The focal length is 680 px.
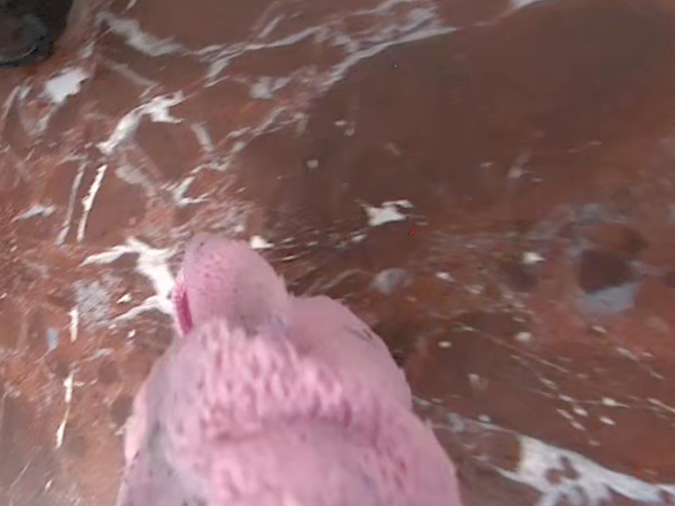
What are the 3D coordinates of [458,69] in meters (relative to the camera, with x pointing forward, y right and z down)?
(0.264, 0.044, -0.067)

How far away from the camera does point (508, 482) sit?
0.250 metres

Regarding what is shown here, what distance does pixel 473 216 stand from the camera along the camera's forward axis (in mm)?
259

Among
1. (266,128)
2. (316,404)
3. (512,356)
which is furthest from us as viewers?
(266,128)

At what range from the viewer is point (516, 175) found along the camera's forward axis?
0.257 metres

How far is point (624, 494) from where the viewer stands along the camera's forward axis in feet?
0.800

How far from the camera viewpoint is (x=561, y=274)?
252mm

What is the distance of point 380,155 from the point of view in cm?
26.6

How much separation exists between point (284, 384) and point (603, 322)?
0.608 ft

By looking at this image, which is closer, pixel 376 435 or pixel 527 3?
pixel 376 435

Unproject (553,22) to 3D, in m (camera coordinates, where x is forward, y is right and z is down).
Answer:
(0.260, 0.078, -0.081)

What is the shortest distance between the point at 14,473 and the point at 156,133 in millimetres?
143

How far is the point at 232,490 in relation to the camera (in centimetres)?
7.8

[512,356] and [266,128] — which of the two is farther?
[266,128]

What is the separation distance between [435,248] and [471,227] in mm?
15

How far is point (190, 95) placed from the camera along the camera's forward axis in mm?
283

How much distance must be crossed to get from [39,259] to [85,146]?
0.165 ft

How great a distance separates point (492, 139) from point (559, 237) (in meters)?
0.039

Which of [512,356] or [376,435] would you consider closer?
[376,435]

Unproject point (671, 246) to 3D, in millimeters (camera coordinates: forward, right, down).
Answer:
(248, 106, -5)

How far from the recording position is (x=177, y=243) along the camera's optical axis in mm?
278

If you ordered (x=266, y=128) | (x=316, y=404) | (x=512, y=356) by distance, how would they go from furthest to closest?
1. (x=266, y=128)
2. (x=512, y=356)
3. (x=316, y=404)

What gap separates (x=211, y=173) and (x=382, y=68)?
0.080 meters
